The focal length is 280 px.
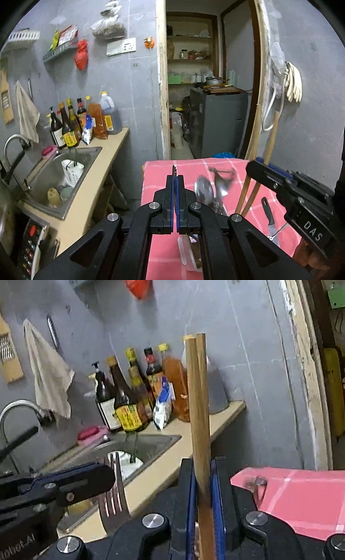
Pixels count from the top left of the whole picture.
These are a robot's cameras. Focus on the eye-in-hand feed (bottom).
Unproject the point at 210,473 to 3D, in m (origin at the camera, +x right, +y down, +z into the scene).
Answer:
(0.015, 0.022, 0.109)

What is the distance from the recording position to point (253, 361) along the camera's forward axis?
0.775m

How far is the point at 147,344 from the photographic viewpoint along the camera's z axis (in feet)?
3.249

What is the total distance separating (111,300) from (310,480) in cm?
95.5

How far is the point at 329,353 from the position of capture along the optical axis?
4.453ft

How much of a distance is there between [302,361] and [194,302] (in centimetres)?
37.8

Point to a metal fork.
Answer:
[113, 496]

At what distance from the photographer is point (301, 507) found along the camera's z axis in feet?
1.096

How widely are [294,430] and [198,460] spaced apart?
77.5cm

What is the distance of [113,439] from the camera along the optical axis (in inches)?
36.21

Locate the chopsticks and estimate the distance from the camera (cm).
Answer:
[203,425], 10.6 cm

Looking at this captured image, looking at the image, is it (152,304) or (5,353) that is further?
(152,304)

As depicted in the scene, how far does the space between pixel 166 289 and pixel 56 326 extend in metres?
0.427

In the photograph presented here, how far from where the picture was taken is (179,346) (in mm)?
906

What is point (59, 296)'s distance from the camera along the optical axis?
0.905 m

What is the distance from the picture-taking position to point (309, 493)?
1.166ft

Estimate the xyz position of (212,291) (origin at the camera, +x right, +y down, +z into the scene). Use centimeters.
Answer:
(11.3, -38.0, 74.4)

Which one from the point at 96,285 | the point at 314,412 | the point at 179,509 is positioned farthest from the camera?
the point at 96,285

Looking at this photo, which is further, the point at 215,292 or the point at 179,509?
the point at 215,292
